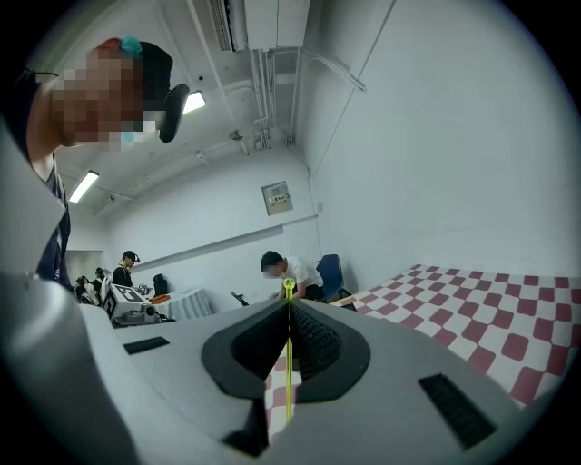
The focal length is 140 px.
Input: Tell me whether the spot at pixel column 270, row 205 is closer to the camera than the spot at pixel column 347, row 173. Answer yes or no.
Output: No.
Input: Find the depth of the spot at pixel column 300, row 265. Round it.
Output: 1.5 m.
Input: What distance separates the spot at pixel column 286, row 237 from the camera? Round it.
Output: 2.4 m.
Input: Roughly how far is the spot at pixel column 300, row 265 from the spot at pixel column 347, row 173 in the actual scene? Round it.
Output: 1.1 m.
